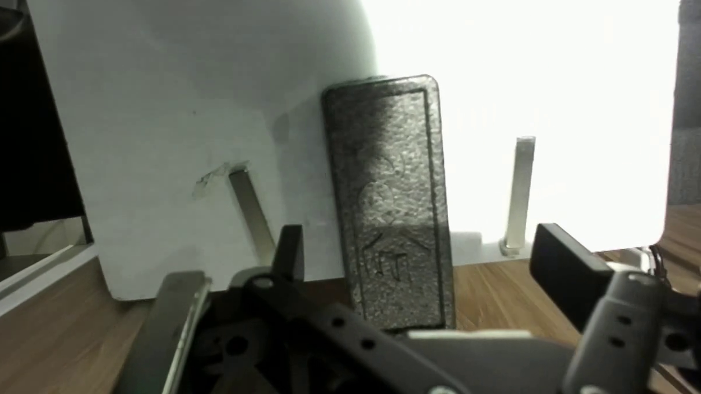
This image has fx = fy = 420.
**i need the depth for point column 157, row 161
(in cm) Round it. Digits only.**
23

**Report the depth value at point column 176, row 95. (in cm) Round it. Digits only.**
22

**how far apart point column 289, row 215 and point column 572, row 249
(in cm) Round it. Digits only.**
14

